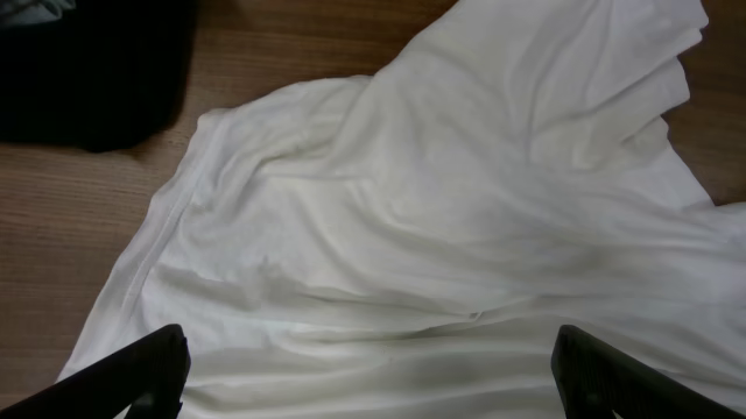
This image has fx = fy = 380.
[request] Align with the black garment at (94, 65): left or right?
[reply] Left.
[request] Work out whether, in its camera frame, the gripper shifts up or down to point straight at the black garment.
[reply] Up.
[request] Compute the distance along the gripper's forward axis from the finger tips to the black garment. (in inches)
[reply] About 5.2 in.
